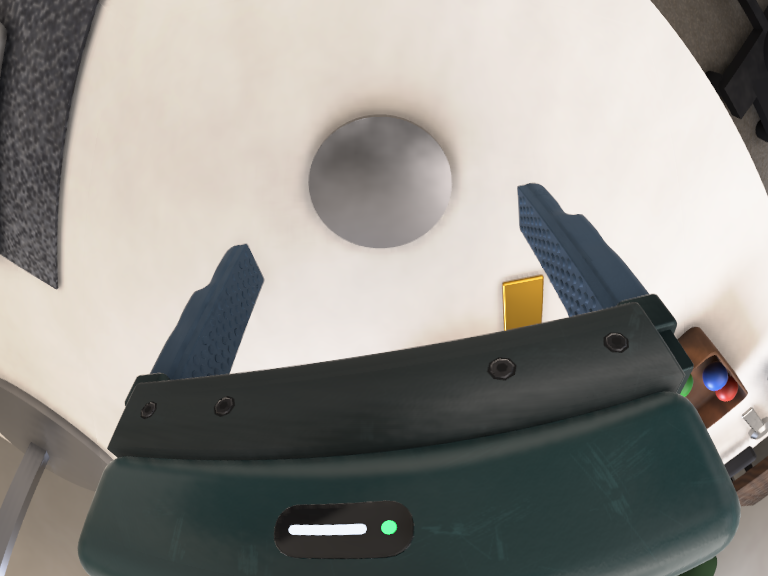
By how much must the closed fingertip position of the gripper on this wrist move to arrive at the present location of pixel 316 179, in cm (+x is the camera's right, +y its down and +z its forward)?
(-3.1, -2.9, 2.2)

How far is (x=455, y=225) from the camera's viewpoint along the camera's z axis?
0.194m

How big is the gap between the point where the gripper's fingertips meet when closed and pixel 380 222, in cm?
3.8

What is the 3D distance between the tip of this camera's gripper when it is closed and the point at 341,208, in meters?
0.041

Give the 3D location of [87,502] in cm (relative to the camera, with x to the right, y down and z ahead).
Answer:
(-126.2, 91.3, 110.3)

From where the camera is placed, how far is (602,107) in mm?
152

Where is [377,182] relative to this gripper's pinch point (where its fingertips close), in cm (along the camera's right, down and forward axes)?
(-0.2, -2.8, 2.4)

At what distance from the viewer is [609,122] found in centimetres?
15.6

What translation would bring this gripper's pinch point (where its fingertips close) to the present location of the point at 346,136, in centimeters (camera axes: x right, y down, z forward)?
(-1.6, -4.6, 1.0)

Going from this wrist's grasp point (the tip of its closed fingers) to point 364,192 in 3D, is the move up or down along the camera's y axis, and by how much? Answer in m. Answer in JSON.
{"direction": "up", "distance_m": 0.024}

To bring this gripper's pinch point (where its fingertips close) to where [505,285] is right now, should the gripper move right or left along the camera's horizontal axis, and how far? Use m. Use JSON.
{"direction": "right", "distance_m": 0.071}

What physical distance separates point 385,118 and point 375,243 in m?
0.064

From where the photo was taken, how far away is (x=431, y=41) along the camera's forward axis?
0.139m

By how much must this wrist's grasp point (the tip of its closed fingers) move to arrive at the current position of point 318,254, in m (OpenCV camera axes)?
(-0.035, 0.004, 0.053)

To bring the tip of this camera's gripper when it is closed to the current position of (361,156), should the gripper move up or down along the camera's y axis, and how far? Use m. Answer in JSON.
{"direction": "up", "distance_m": 0.038}

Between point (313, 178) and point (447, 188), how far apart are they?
0.208 feet

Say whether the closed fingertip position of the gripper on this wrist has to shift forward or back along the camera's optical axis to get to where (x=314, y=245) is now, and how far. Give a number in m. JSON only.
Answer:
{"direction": "forward", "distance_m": 0.050}

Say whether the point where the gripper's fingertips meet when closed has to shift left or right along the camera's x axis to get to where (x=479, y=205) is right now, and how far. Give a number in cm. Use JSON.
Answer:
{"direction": "right", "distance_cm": 4.9}

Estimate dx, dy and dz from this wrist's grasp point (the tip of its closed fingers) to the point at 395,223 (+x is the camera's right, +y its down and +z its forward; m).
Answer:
(0.006, -0.010, 0.037)

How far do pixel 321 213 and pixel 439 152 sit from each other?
0.064 m
